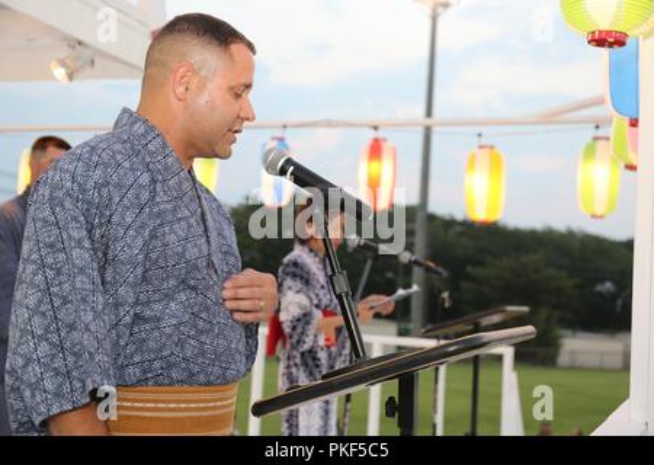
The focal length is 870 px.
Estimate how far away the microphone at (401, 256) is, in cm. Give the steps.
Edge pixels: (346, 241), (446, 270)
Actual size parallel to the image plane ~ 32.8 cm
Size in the image = sqrt((446 - 346)**2 + (270 - 241)**2) = 104 px
Distance = focal length * actual size / size in the image = 870 * 32.8 / 104 = 274.4 cm
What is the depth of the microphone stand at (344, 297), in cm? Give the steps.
Edge pixels: (324, 221), (365, 360)
Actual size parallel to the image plane ~ 22.4 cm
Size in the image = sqrt((365 - 324)**2 + (360 - 221)**2) = 145 px
Distance = focal length * actual size / size in the image = 870 * 22.4 / 145 = 134.4 cm
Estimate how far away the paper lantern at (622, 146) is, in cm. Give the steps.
Edge pixels: (625, 117), (624, 167)
Actual size parallel to the image plane ~ 20.5 cm
Size in the image = sqrt((625 - 624)**2 + (167 - 117)**2) = 50 px
Distance = focal length * actual size / size in the image = 870 * 20.5 / 50 = 356.7 cm
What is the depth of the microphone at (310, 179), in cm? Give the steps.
Edge pixels: (262, 154), (366, 207)
Actual size parallel to the image plane ~ 17.9 cm
Size in the image = sqrt((366 - 262)**2 + (207 - 154)**2) = 117 px
Distance = focal length * actual size / size in the image = 870 * 17.9 / 117 = 133.1 cm
